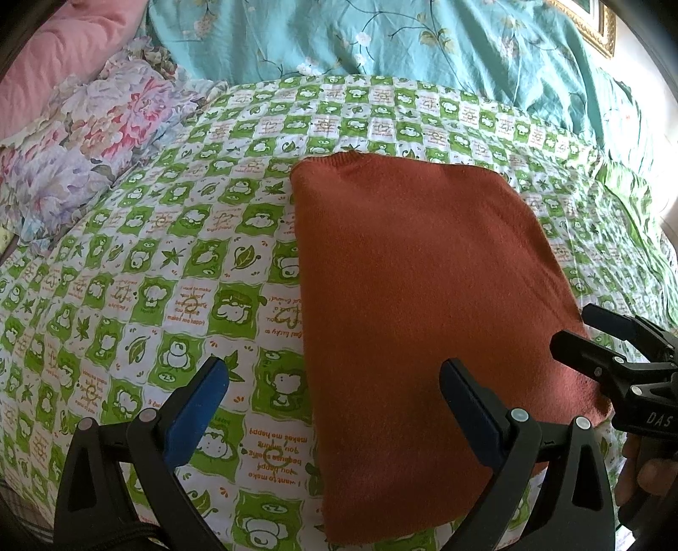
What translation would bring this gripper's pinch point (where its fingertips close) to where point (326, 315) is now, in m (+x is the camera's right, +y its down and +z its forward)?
(-0.004, -0.018, 0.013)

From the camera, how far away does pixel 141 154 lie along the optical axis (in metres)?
0.30

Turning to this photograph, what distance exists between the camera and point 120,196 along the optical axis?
25.6cm

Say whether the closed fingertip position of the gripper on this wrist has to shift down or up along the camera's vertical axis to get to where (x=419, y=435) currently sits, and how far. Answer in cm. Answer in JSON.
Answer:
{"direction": "down", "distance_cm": 3.8}

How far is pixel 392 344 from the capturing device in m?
0.13

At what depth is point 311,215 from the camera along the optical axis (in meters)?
0.19

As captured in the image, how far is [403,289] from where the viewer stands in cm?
15.1

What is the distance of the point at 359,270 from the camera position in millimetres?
158

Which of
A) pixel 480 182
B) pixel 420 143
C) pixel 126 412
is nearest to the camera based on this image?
pixel 126 412

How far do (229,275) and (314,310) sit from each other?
0.09 meters

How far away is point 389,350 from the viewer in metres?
0.13

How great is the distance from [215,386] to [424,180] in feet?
0.77

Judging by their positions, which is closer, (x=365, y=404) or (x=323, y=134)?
(x=365, y=404)

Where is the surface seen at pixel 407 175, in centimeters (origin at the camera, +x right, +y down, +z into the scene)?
(7.0, -10.4, 22.8)

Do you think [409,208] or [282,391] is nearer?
[282,391]

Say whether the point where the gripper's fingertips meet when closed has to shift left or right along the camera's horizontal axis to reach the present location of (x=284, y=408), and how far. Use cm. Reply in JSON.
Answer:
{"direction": "left", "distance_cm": 2.9}

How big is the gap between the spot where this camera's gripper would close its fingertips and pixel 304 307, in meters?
0.03

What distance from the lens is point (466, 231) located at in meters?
0.19

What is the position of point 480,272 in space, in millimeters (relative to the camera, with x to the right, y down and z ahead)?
(103, -8, 163)

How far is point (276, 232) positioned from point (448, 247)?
0.14m

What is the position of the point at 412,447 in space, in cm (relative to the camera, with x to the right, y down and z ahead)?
(3.7, 7.7, 10.3)

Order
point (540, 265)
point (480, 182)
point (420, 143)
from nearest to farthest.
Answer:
point (540, 265) < point (480, 182) < point (420, 143)

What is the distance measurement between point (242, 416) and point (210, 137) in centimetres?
37.4

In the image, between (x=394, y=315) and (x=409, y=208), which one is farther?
(x=409, y=208)

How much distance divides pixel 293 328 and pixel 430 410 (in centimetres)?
10.3

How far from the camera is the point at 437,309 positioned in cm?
14.4

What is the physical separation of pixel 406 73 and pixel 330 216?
0.39 meters
